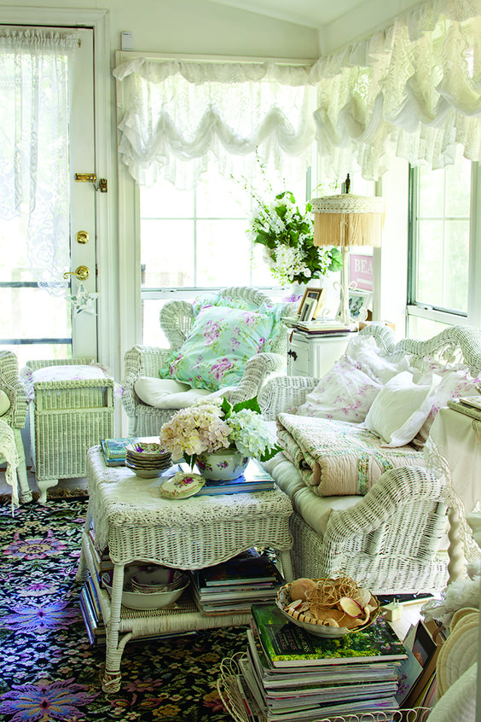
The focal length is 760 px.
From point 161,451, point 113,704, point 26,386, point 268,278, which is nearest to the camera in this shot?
point 113,704

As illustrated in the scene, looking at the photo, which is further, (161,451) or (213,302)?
(213,302)

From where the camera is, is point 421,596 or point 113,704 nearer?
point 113,704

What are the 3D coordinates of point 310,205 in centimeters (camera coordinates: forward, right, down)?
(445, 41, -91)

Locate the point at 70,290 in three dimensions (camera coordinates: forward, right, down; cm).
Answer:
(457, -102, -42)

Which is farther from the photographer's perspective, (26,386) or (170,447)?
(26,386)

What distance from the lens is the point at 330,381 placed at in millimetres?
3322

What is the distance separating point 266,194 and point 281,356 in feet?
4.12

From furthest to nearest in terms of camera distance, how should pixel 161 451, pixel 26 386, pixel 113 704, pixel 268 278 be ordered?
1. pixel 268 278
2. pixel 26 386
3. pixel 161 451
4. pixel 113 704

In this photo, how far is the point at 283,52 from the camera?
4.62 m

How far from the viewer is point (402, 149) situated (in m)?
3.38

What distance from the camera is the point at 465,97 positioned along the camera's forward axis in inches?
108

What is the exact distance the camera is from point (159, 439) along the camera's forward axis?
105 inches

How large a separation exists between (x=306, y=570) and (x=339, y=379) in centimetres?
101

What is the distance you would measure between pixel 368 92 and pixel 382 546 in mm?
2295

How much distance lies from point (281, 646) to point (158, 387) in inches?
94.8

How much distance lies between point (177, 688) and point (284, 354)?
7.13 feet

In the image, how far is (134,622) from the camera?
2348mm

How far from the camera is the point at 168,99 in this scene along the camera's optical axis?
447cm

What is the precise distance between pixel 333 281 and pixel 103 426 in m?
1.81

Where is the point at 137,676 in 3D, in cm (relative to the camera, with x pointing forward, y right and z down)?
(234, -32, 97)

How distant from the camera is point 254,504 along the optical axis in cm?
242

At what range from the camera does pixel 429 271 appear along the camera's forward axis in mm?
3906
